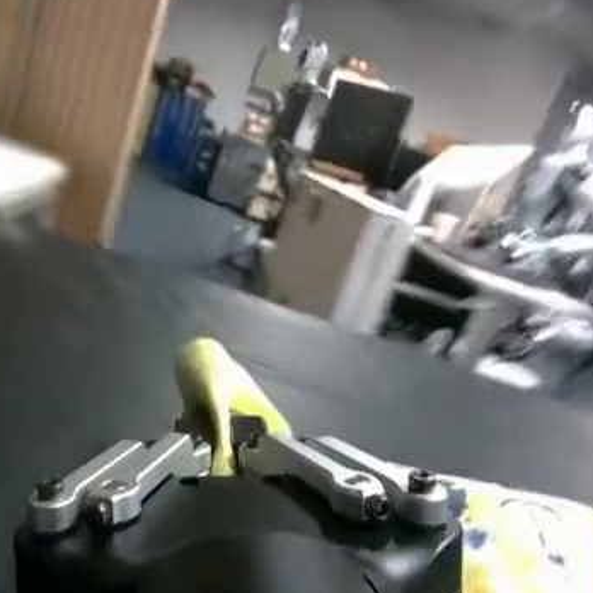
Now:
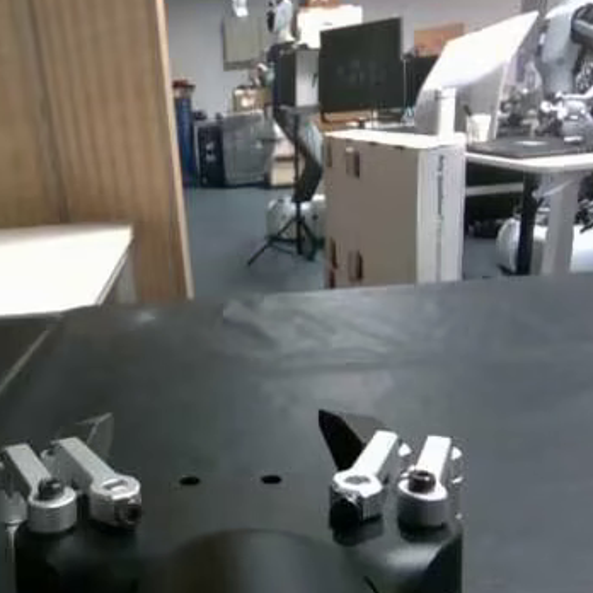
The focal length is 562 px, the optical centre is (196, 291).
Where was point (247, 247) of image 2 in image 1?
[198, 256]
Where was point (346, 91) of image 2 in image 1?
[339, 144]
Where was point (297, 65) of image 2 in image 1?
[307, 106]
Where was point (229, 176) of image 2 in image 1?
[212, 190]
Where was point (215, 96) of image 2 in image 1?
[231, 112]
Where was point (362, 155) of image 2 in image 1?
[322, 201]
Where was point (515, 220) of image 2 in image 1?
[447, 331]
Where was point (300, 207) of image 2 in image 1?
[261, 241]
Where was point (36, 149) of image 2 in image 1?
[12, 52]
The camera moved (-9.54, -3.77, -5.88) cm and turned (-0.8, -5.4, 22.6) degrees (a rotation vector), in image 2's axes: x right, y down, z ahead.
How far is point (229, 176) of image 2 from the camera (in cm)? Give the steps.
Same point in image 1: (212, 190)
Lens distortion: small
With the camera's turn undone = (212, 190) rotated by (0.8, 5.4, -22.6) degrees = (222, 173)
Parallax in x = 222 - 229 = -7 px, too small to triangulate
Estimated depth ~ 642.1 cm
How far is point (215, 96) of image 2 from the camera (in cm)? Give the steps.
Same point in image 1: (231, 112)
Lens distortion: small
With the camera's turn undone = (231, 112) rotated by (0.8, 5.4, -22.6) degrees = (209, 93)
Parallax in x = 209 - 215 = -6 px, too small to triangulate
Estimated depth ~ 720.7 cm
